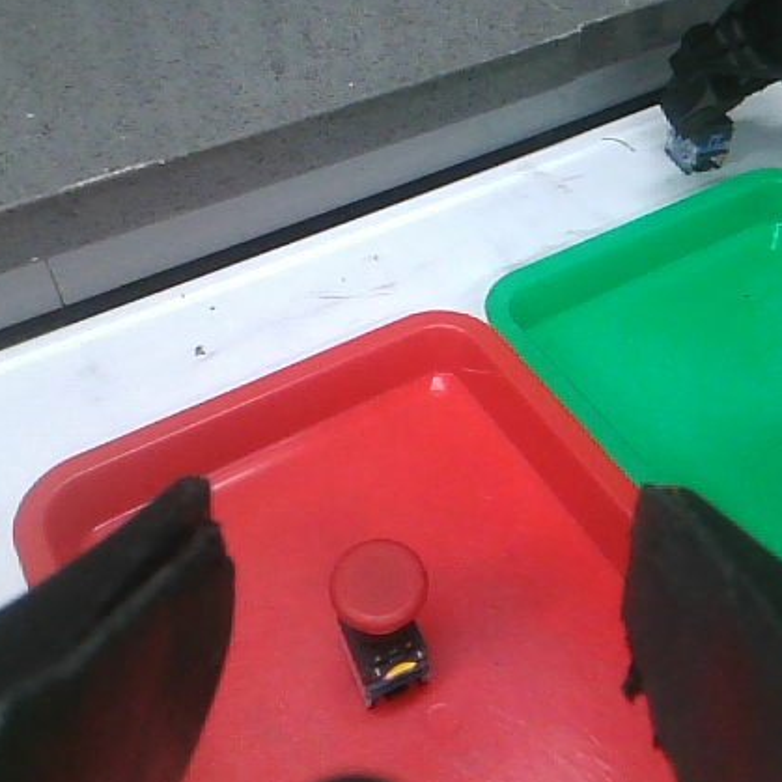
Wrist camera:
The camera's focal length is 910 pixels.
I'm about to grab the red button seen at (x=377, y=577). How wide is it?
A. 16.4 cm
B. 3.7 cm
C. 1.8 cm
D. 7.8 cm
B
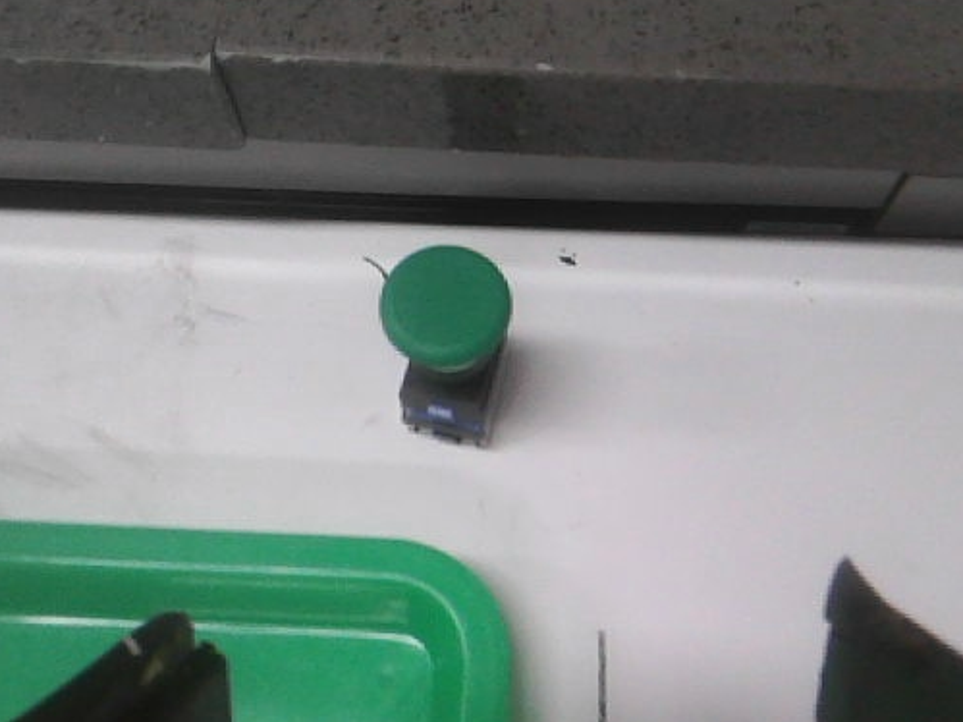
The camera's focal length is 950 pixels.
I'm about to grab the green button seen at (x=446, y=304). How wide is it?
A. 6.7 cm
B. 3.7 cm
B
